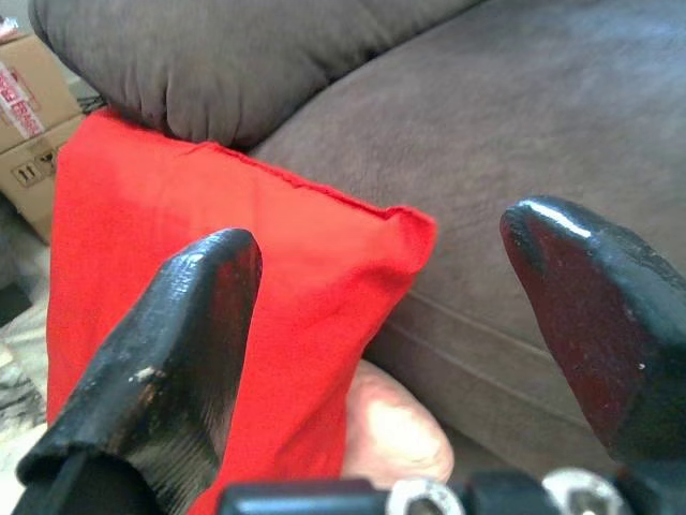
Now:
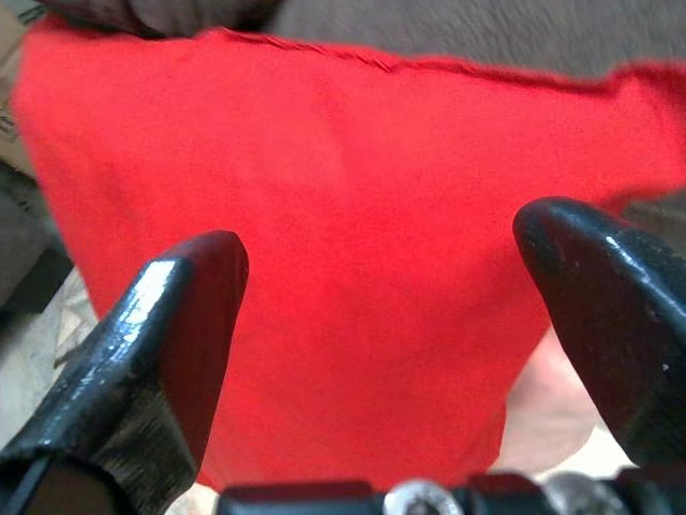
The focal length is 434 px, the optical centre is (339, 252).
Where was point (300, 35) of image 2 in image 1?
[270, 161]
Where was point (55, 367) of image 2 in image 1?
out of view
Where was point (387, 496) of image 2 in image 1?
on the gripper
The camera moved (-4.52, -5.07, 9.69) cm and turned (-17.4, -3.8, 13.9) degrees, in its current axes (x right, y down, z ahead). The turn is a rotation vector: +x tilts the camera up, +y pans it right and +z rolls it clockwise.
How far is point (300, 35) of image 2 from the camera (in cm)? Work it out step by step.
Same point in image 1: (270, 161)
Lens distortion: small
Corrected for the turn = (270, 161) rotated by (17.4, 3.8, -13.9) degrees = (254, 31)
Shift in x = 254 - 300 = -46 px
Pixels from centre = 254 - 339 = -85 px
Depth = (focal length * move right - pixels from centre * move ahead) / shift = (434 * (-4.52) - (-85) * 9.69) / (-46) = (-1961.68 - (-823.65)) / (-46) = -1138.03 / (-46) = 24.7 cm
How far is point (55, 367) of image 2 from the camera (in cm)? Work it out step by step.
Same point in image 1: out of view, so can't triangulate
Depth ~ 83.1 cm
